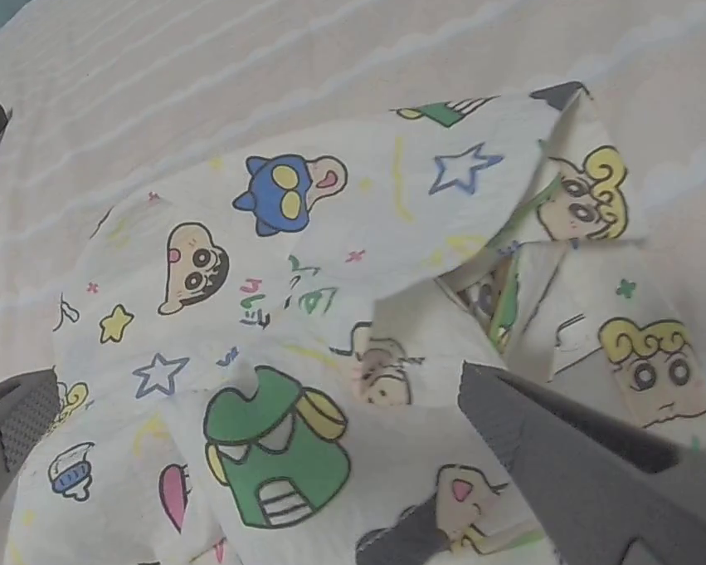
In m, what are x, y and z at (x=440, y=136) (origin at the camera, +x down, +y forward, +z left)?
(-0.054, 0.161, -0.036)

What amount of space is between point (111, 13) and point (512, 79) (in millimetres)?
602

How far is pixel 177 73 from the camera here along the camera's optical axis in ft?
1.111

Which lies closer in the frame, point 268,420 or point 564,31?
point 268,420

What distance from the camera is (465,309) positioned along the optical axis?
0.490ft

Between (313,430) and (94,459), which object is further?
(94,459)

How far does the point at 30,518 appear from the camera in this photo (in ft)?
0.468

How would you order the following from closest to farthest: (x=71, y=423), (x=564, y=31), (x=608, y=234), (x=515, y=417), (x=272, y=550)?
(x=515, y=417)
(x=272, y=550)
(x=608, y=234)
(x=71, y=423)
(x=564, y=31)

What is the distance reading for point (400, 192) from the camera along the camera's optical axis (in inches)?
6.45

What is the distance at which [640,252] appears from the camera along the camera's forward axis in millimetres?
156

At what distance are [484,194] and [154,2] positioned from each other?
54.0 centimetres

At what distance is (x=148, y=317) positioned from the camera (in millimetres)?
202

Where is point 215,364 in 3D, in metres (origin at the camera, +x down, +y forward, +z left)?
(0.038, 0.186, 0.059)

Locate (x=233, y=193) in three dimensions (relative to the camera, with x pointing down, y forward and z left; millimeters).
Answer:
(-43, 204, 59)

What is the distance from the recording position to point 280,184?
0.652ft

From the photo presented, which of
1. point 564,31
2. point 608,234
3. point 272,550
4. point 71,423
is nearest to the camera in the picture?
point 272,550

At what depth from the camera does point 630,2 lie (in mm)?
206

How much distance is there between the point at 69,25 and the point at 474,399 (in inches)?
33.49

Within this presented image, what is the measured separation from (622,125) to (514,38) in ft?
0.280

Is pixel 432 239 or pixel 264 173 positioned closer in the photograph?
pixel 432 239

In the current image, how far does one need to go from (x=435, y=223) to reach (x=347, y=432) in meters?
0.074

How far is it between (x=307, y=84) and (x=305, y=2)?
0.107 meters

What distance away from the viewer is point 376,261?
0.518 ft
